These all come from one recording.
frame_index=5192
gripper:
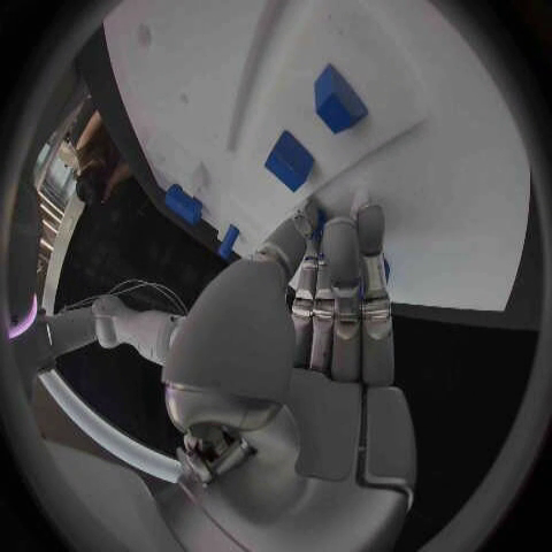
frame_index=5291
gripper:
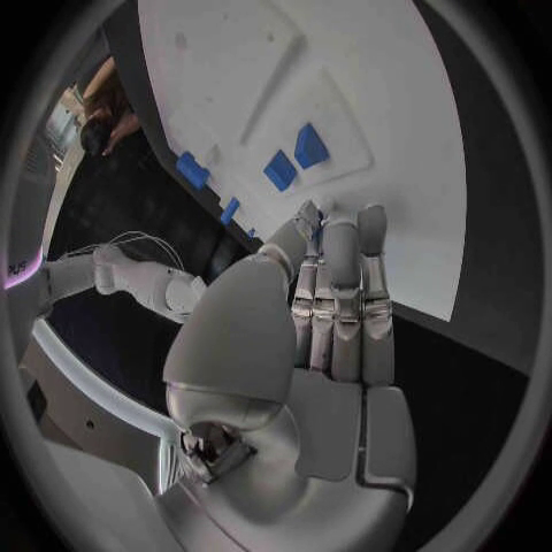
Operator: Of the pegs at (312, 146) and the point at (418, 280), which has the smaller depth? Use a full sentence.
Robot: Looking at the pegs at (312, 146) and the point at (418, 280), what sits nearer the lens is the pegs at (312, 146).
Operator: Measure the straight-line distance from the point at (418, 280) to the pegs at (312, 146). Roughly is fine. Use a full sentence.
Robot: The distance of the point at (418, 280) from the pegs at (312, 146) is about 139 millimetres.
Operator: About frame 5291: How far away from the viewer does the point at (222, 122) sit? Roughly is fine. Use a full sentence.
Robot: The z-distance from the camera to the point at (222, 122) is 117 millimetres.
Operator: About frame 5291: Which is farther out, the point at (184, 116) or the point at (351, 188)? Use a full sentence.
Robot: In terms of distance to the camera, between the point at (184, 116) and the point at (351, 188) the larger belongs to the point at (184, 116).
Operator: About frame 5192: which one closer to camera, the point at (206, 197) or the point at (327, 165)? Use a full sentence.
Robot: Measured from the camera, the closer of the point at (206, 197) and the point at (327, 165) is the point at (327, 165).
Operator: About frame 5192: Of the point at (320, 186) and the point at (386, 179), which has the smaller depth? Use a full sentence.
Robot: Measured from the camera, the closer of the point at (320, 186) and the point at (386, 179) is the point at (386, 179).
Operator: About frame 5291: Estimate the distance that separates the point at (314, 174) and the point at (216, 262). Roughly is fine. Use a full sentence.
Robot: The 3D distance between the point at (314, 174) and the point at (216, 262) comes to 1090 millimetres.
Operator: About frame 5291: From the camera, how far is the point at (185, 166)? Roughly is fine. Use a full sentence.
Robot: The point at (185, 166) lies at roughly 219 millimetres from the camera.
